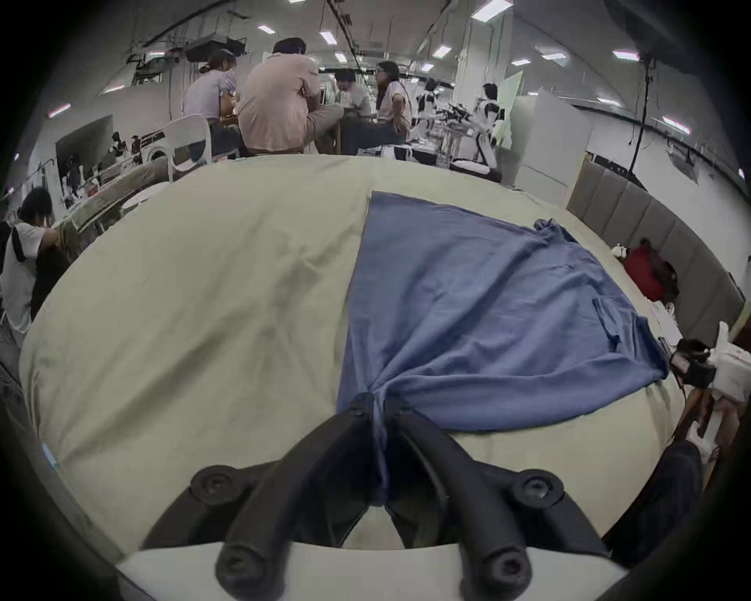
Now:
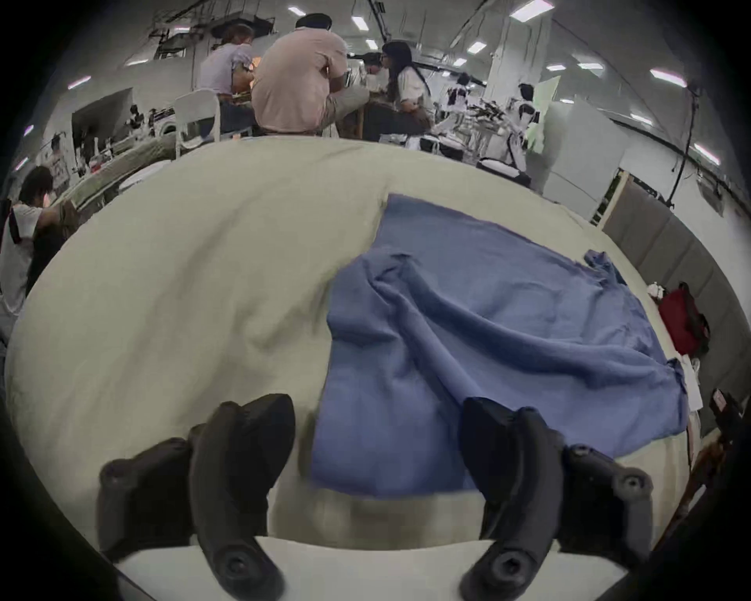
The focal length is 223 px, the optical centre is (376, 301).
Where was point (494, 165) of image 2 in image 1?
[466, 165]
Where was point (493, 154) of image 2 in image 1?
[465, 155]
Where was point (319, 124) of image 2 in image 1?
[302, 142]
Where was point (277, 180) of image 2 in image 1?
[289, 188]
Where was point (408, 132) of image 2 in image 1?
[383, 142]
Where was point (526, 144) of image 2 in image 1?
[494, 141]
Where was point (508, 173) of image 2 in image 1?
[479, 171]
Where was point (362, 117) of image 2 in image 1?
[339, 132]
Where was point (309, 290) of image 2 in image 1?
[334, 240]
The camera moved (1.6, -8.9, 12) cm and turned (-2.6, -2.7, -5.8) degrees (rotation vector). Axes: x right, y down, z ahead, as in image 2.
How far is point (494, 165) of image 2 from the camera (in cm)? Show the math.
In image 1: (466, 165)
Lens distortion: too large to triangulate
Depth ≈ 213.7 cm
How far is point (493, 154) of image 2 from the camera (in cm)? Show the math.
In image 1: (465, 155)
Lens distortion: too large to triangulate
Depth ≈ 255.2 cm
